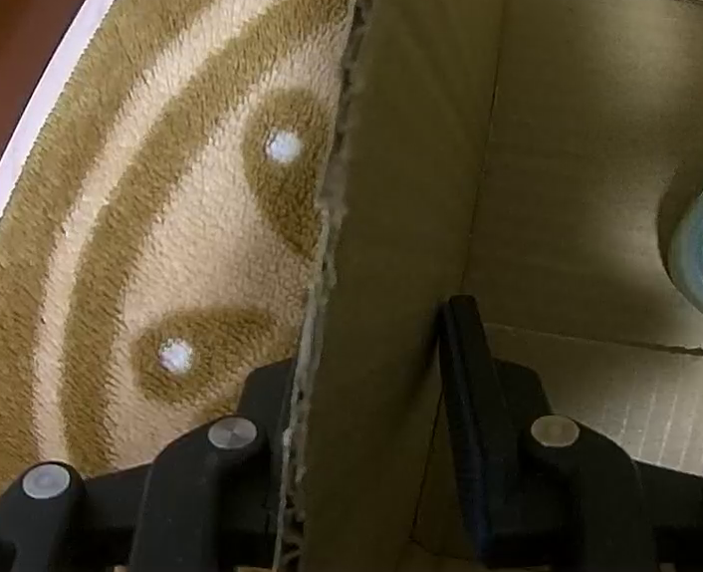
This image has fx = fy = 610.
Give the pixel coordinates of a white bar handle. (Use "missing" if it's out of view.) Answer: missing
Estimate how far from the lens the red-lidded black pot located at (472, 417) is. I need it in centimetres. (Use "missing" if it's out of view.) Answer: missing
how far apart pixel (592, 341) and the brown patterned rug located at (201, 106)
I need it in centimetres. (Use "missing" if it's out of view.) Answer: 14.1 cm
